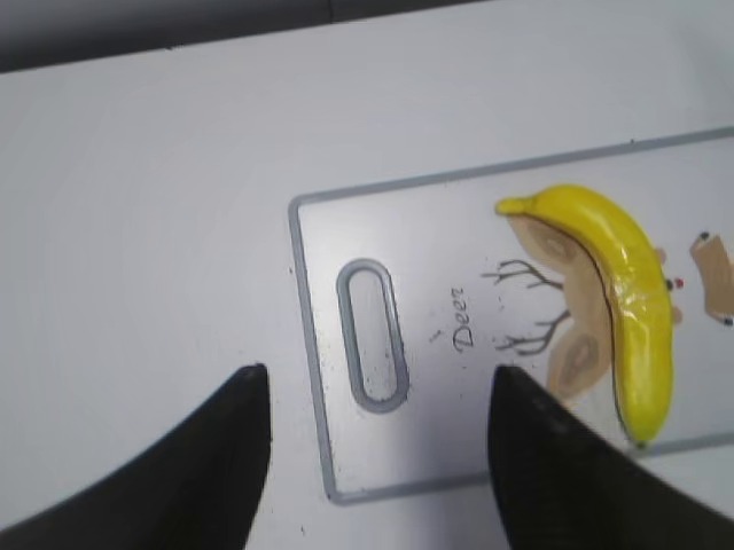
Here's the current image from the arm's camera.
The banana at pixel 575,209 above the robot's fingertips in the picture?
yes
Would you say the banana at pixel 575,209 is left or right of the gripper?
right
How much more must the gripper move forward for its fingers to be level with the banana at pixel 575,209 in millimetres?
262 millimeters
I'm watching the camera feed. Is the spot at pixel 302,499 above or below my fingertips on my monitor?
below
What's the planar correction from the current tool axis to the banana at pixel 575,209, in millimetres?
right by 132 millimeters / down by 28 millimeters
